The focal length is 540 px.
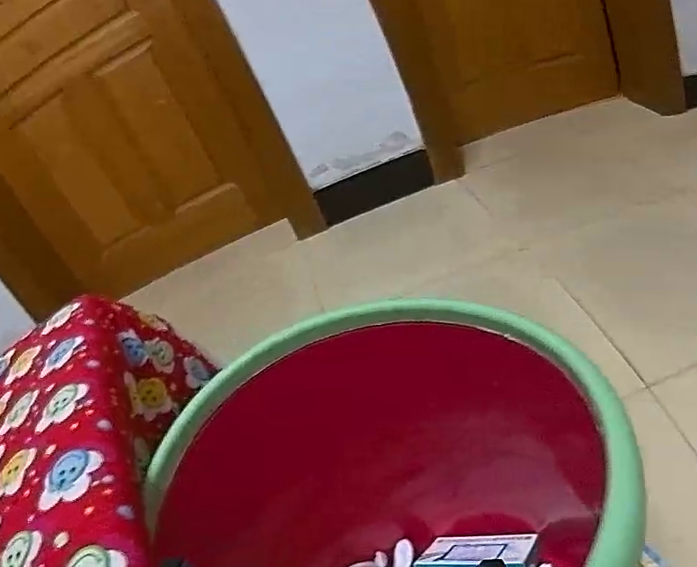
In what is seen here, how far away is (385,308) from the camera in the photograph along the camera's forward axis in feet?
0.99

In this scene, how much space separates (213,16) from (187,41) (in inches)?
8.77

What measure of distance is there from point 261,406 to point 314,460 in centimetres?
5.8

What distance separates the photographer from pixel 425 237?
141.8 cm

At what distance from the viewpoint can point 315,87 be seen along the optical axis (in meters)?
1.44

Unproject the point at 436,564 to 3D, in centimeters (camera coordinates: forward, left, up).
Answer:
(36.4, -6.8, -20.7)

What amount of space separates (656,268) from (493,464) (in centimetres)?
90.9

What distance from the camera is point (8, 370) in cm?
38.4

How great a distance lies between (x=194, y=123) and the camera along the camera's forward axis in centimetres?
160.4

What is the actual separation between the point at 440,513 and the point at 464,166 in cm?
142.9

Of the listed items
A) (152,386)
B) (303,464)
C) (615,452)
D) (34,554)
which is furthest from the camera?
(152,386)

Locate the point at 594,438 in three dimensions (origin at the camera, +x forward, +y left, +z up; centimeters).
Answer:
(20.1, -10.2, -5.9)

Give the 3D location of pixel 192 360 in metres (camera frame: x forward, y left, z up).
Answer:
(0.530, 0.157, -0.074)

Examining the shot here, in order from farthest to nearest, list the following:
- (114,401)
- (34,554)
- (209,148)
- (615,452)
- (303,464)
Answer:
(209,148), (303,464), (114,401), (34,554), (615,452)

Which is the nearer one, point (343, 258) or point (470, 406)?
point (470, 406)

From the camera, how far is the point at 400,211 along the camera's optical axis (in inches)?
62.17

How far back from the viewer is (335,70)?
4.670 feet

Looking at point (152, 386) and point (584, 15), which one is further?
point (584, 15)

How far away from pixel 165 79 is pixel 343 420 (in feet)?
4.90

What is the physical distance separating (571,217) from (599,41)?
3.082ft

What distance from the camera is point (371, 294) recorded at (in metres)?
1.29

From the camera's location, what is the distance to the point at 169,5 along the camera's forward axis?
55.01 inches
